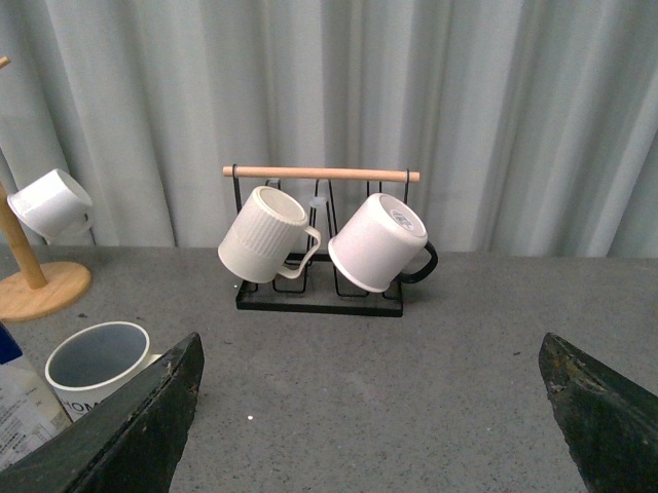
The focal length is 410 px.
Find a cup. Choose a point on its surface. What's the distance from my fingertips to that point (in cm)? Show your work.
Where the fingertips would meet: at (361, 343), depth ≈ 10.0 cm
Cup: at (270, 223), depth ≈ 46.5 cm
Forward = object depth - fingertip depth = 46.5 - 10.0 = 36.5 cm
Right of the fingertips ≈ -7.5 cm
Down from the fingertips ≈ -5.4 cm
Total distance = √(forward² + right² + down²) = √(36.5² + (-7.5)² + (-5.4)²) = 37.7 cm
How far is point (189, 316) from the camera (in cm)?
54.2
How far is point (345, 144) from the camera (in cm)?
64.8
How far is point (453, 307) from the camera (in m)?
0.561
